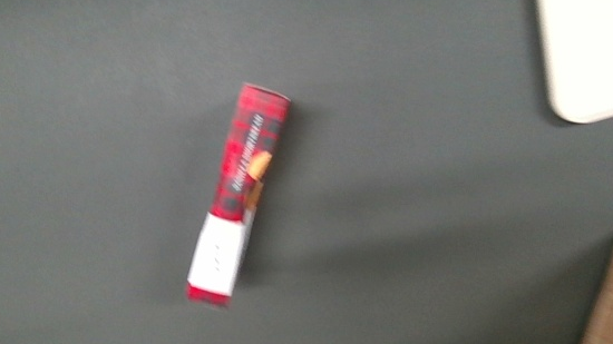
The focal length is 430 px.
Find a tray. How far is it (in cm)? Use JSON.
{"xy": [581, 42], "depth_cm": 44.5}
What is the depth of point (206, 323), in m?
0.529
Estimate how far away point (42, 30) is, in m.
0.454
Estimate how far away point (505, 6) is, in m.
0.440
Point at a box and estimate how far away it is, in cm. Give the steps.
Location: (237, 195)
Endpoints: (206, 302), (267, 90)
Apparent size = sqrt((267 - 206)**2 + (302 - 90)**2) = 221 px
True size ~ 20.5 cm
Distance from the camera = focal length * true size / apparent size = 430 * 20.5 / 221 = 39.9 cm
